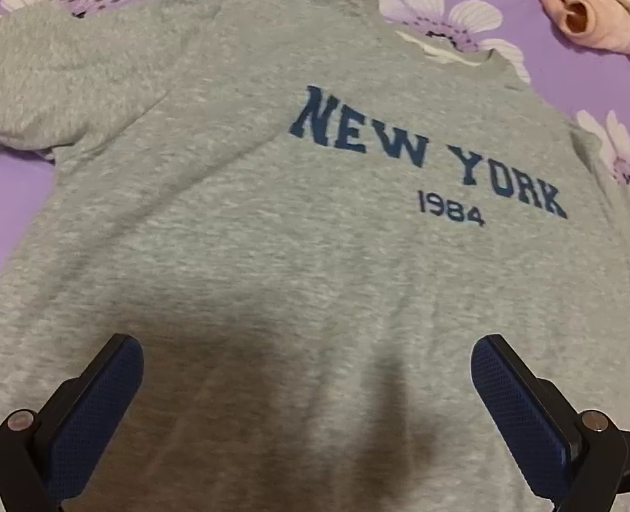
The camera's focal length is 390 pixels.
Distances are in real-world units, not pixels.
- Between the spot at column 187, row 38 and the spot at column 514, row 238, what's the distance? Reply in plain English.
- Around 25.6 cm.
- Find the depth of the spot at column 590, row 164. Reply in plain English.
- It's roughly 29.6 cm from the lens.
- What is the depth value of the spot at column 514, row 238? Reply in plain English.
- Around 23.4 cm.
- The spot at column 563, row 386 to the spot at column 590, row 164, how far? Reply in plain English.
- It comes to 22.0 cm.
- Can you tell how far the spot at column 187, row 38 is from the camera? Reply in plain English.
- Approximately 22.4 cm.
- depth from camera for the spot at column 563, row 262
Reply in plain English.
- 23.9 cm, roughly.
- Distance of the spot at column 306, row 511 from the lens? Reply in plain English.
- It's roughly 13.0 cm from the lens.
